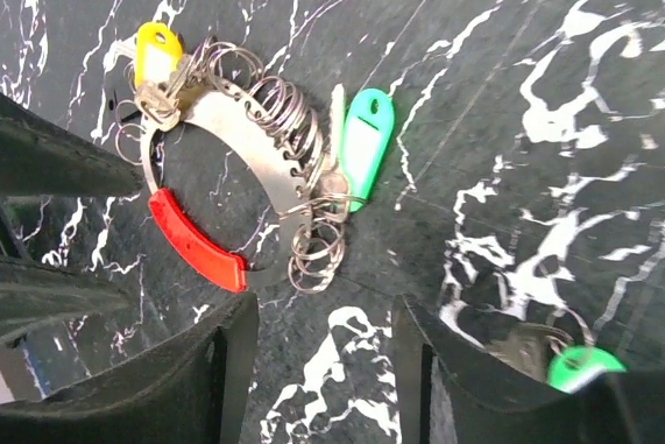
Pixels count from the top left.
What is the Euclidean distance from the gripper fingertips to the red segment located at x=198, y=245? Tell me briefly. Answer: Looks like 12.5 centimetres.
